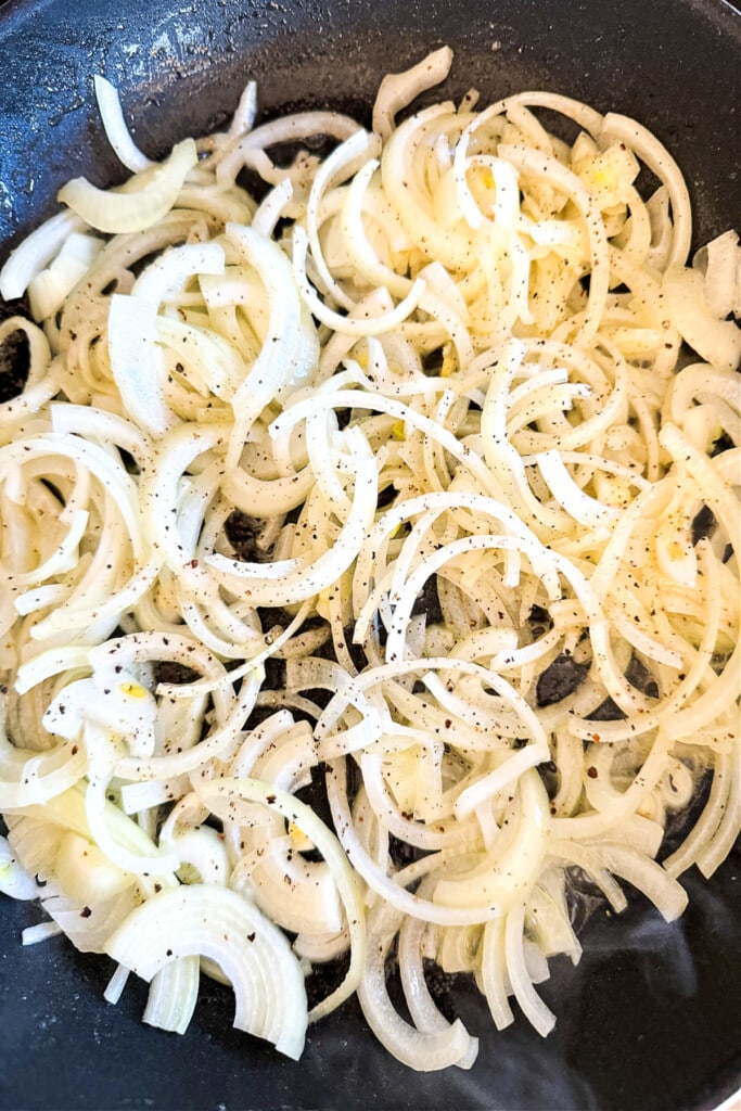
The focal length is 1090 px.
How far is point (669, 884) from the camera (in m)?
0.31
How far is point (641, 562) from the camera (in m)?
0.31
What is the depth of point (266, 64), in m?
0.33
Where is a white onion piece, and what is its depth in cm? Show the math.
Location: (222, 945)
Opposite edges: (142, 906), (305, 1010)
Apparent size = √((305 − 142)² + (1010 − 906)²) = 193 px
Real size ≈ 5.3 cm
Depth = focal length × real size ÷ apparent size = 1090 × 5.3 ÷ 193 = 29.9 cm
